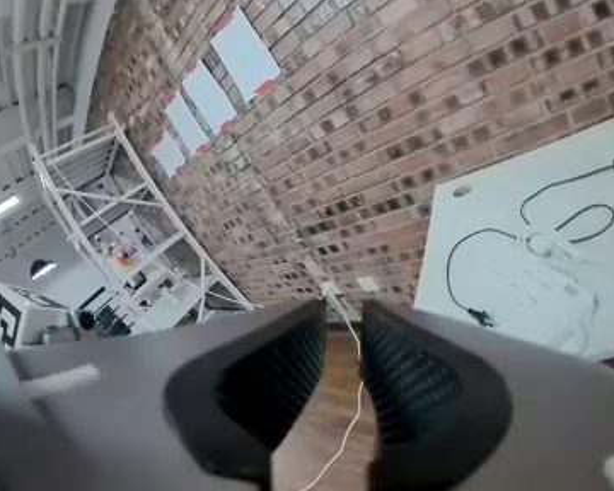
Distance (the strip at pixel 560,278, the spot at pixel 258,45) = 1.035 m
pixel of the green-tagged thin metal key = green-tagged thin metal key not visible
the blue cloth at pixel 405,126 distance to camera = blue cloth not visible
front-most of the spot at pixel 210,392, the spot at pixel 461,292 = the spot at pixel 210,392
